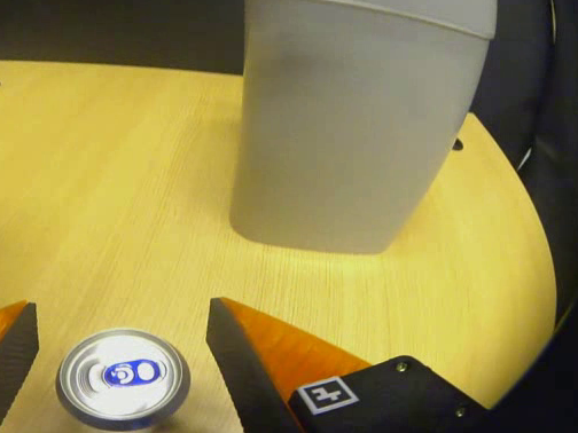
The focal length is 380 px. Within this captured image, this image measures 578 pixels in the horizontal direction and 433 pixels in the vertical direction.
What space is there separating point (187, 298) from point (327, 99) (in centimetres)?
20.7

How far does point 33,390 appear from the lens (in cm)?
19.6

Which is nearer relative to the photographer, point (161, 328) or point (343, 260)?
point (161, 328)

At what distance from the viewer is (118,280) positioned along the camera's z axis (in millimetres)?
287

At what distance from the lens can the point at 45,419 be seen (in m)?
0.184

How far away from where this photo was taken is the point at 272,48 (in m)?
0.222

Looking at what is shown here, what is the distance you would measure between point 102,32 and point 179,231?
1.635 feet

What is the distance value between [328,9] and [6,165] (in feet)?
1.301

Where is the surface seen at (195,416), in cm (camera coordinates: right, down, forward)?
(-4.6, 16.7, 22.7)

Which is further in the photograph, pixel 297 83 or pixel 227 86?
pixel 227 86

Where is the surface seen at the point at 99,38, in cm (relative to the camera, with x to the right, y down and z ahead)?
(-33.3, -38.0, 53.8)

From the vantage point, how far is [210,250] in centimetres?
33.7

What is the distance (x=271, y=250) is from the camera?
356 millimetres

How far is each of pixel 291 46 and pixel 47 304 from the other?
0.959 ft

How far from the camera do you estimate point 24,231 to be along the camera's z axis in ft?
0.933

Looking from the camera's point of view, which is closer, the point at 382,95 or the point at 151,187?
the point at 382,95

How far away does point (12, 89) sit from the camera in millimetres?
440

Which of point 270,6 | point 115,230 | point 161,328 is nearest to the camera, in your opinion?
point 270,6

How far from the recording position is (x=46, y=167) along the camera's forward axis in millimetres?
349

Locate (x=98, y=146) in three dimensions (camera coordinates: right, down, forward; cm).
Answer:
(-23.3, -9.7, 39.6)

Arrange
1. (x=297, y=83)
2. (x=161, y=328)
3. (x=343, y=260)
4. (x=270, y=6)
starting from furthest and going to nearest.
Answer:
(x=343, y=260)
(x=161, y=328)
(x=297, y=83)
(x=270, y=6)

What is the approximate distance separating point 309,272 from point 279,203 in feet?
0.268

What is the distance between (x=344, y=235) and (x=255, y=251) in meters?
0.087
